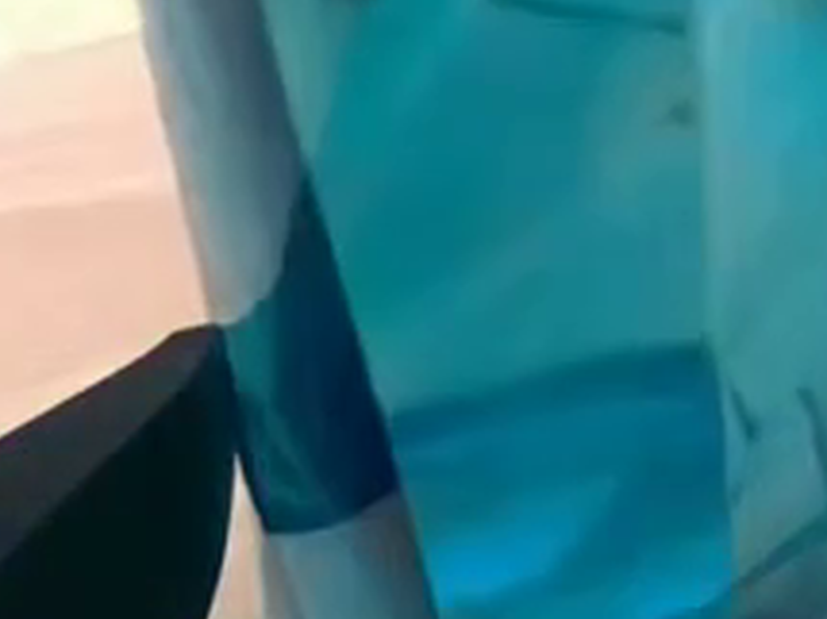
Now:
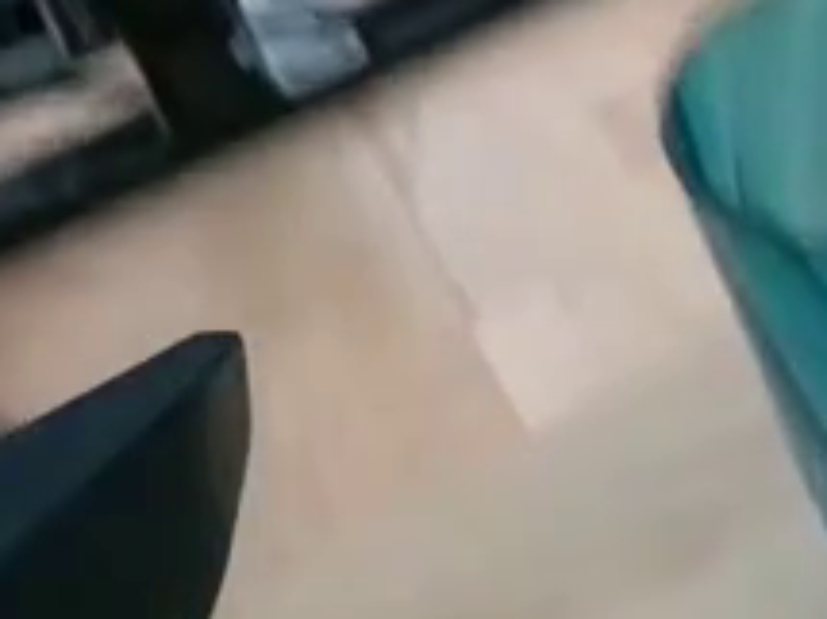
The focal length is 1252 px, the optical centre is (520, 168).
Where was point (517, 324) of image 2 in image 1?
out of view
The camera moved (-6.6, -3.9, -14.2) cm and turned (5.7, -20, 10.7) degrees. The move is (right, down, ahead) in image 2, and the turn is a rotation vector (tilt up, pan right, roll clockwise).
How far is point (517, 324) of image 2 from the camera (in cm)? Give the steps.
In image 1: out of view, so can't triangulate
Depth ≈ 47.9 cm
